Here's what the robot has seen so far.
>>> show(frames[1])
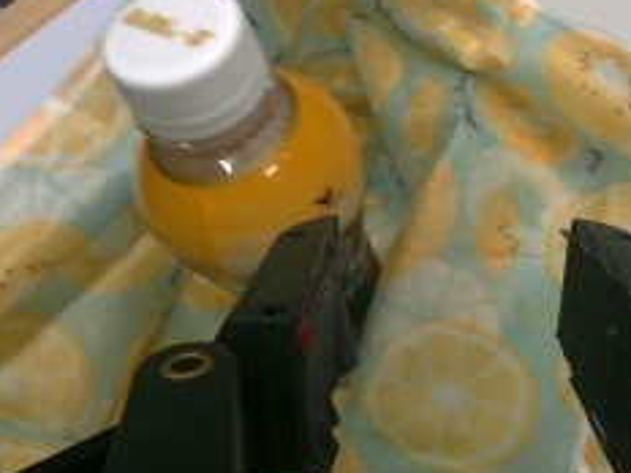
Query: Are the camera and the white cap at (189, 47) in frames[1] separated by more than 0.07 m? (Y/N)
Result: Y.
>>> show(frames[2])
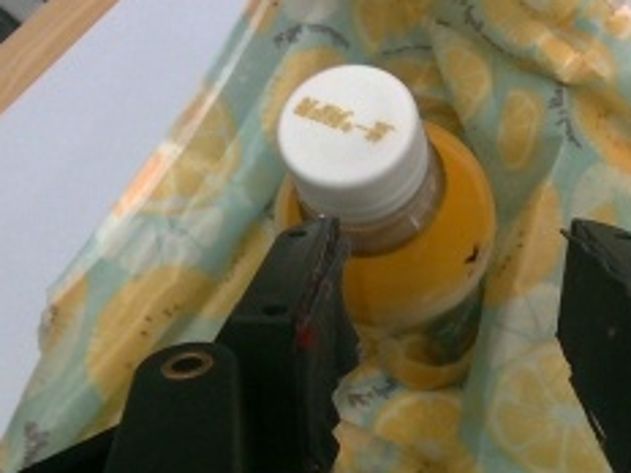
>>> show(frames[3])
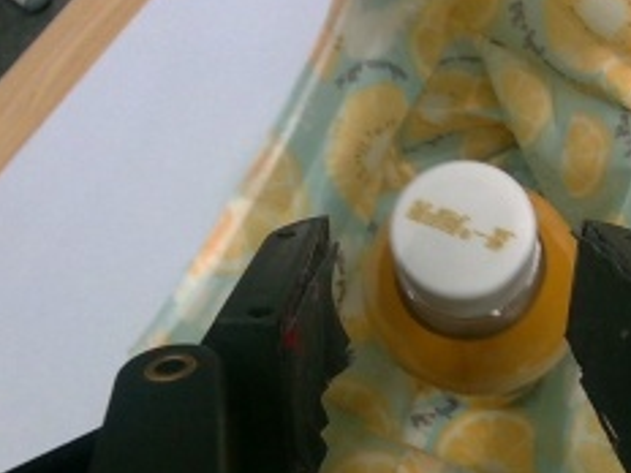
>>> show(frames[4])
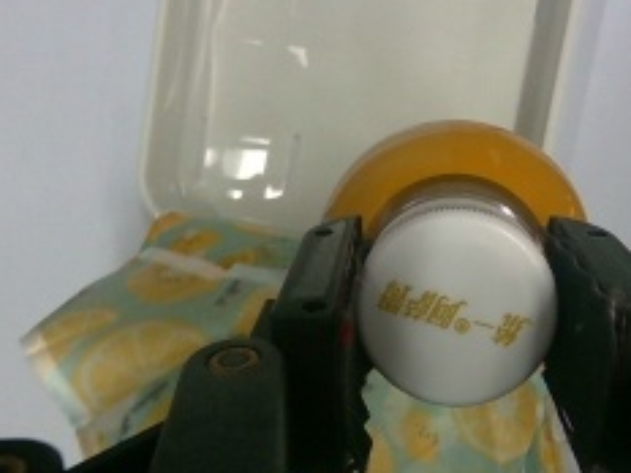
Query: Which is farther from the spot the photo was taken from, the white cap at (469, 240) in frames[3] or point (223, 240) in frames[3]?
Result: Point (223, 240) in frames[3].
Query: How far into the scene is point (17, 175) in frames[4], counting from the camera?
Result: 0.386 m.
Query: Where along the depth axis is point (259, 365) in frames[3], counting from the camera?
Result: 0.077 m.
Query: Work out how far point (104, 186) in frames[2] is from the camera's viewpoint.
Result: 0.347 m.
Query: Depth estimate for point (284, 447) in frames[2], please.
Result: 0.079 m.
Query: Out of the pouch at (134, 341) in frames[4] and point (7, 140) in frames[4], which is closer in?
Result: The pouch at (134, 341) in frames[4].
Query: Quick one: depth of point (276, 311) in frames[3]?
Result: 0.079 m.
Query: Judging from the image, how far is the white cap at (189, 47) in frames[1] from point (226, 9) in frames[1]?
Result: 0.011 m.
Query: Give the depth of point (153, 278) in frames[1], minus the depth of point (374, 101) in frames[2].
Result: 0.126 m.
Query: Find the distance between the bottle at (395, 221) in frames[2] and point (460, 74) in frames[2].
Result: 0.128 m.
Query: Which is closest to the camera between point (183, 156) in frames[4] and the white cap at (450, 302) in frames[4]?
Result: The white cap at (450, 302) in frames[4].
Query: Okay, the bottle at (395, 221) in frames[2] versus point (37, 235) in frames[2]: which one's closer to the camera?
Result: The bottle at (395, 221) in frames[2].
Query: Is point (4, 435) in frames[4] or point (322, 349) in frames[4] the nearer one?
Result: Point (322, 349) in frames[4].
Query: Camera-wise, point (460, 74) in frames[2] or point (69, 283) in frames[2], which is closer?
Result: Point (69, 283) in frames[2].
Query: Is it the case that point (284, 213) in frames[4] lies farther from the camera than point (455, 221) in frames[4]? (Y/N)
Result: Y.
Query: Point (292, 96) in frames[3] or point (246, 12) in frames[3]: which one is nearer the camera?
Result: Point (292, 96) in frames[3].
